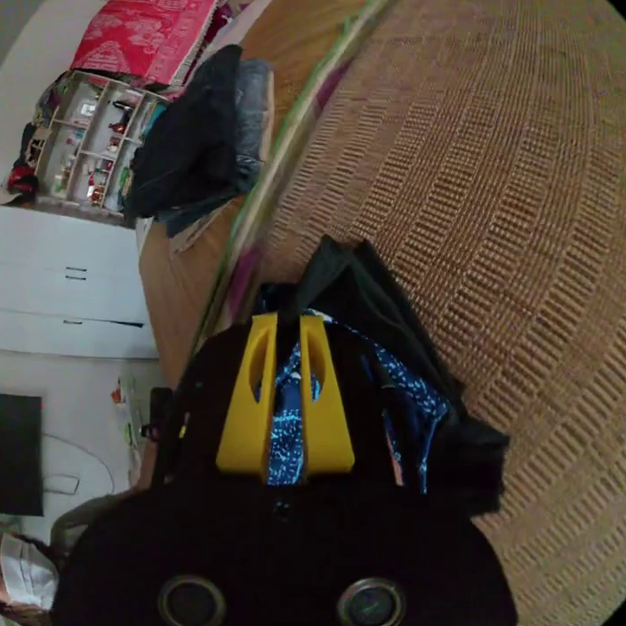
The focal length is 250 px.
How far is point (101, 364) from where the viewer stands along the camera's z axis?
7.433ft

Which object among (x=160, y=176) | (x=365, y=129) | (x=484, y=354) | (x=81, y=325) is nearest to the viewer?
(x=484, y=354)

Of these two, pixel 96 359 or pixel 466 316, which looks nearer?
pixel 466 316

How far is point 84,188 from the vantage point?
186.2 centimetres

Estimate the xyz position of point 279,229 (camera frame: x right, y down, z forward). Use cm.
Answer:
(-5.9, -15.0, 43.4)

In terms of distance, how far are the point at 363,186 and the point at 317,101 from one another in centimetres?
25.9

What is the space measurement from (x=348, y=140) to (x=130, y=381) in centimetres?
287.1

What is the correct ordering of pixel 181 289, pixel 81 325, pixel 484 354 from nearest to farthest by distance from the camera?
pixel 484 354, pixel 181 289, pixel 81 325

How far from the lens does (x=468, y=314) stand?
23.0cm

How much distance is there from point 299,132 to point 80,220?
2.479 meters

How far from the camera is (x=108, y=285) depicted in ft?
6.659

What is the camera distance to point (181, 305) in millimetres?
715

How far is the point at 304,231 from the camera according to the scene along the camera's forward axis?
394mm

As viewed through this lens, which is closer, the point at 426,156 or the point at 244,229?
the point at 426,156

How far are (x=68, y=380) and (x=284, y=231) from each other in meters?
3.151

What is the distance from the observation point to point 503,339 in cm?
20.3

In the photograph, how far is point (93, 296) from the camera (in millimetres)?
1979

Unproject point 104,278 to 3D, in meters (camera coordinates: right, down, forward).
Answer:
(-2.110, -0.361, 1.978)

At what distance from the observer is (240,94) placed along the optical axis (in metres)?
0.350

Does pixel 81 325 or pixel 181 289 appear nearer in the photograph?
pixel 181 289

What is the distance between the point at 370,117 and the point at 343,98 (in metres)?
0.094

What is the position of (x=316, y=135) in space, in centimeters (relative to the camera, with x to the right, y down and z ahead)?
(1.2, -32.2, 39.1)

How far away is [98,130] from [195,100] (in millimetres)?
2766
